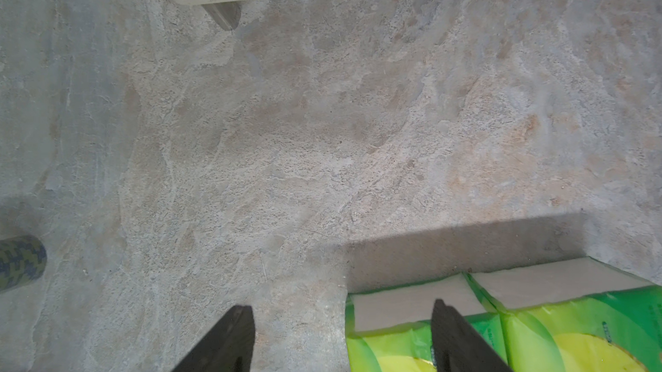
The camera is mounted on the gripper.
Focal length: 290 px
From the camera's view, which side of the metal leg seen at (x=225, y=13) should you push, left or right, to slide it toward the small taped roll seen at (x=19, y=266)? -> right
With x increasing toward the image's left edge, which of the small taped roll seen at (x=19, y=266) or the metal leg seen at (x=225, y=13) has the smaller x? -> the metal leg
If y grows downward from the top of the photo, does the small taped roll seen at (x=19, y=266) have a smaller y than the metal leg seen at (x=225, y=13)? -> no
